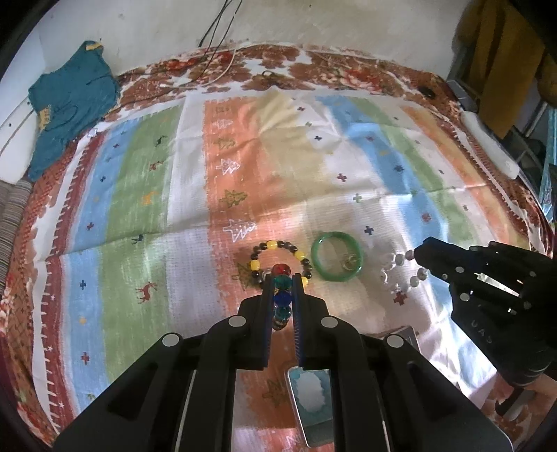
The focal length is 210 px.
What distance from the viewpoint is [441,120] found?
62.2cm

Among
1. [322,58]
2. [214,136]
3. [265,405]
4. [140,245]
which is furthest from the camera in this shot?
[322,58]

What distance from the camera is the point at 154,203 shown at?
29.7 centimetres

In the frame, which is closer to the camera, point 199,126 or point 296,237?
point 296,237

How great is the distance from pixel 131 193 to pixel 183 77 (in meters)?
0.505

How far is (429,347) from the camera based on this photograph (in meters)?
0.211

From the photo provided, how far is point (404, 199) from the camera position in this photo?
0.350 metres

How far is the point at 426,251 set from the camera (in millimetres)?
147

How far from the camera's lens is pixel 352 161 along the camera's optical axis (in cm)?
38.7

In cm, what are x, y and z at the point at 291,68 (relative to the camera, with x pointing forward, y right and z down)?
(59.8, 3.2, -56.7)

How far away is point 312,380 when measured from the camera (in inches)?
7.90

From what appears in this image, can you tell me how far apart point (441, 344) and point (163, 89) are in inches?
35.76

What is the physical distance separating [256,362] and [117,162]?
1.571 feet

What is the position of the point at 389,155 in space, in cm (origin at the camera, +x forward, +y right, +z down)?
(41.4, 23.8, -16.6)

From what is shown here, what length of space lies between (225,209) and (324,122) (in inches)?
12.64

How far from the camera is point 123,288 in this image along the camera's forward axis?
0.739ft

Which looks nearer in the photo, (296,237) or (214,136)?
(296,237)

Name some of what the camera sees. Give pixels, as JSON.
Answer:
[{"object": "pale bead bracelet", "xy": [403, 271]}]
